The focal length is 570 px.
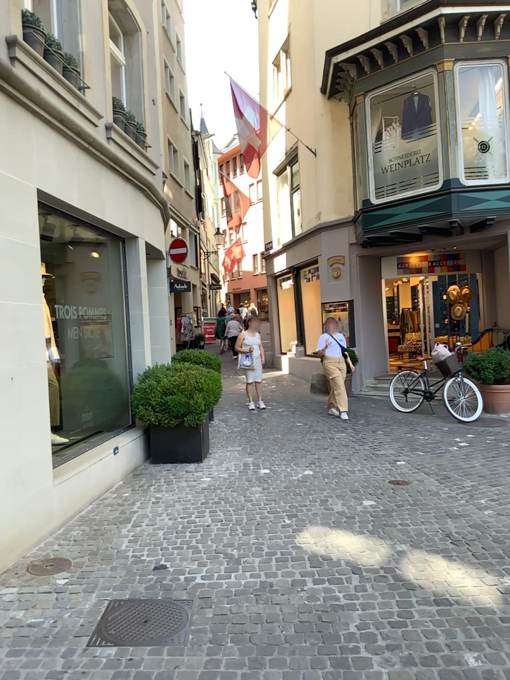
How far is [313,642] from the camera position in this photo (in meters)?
2.82

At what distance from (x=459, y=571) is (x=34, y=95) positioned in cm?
449

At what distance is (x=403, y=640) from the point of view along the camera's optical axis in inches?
111

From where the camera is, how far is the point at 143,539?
4219 millimetres

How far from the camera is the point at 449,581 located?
3.43m

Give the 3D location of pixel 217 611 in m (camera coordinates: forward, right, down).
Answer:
(3.17, -0.21, 1.53)

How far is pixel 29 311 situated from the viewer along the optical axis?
13.6ft

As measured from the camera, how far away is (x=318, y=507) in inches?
189

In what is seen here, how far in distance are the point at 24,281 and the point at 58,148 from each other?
54.7 inches

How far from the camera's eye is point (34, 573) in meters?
3.69

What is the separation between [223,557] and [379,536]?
3.83ft

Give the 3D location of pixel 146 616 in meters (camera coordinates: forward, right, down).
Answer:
(3.13, -0.61, 1.54)

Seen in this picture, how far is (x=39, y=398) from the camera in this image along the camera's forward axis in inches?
166

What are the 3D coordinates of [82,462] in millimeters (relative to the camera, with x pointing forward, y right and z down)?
(4918, -1507, 1077)

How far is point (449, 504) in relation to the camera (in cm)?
477

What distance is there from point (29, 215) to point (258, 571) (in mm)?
3014
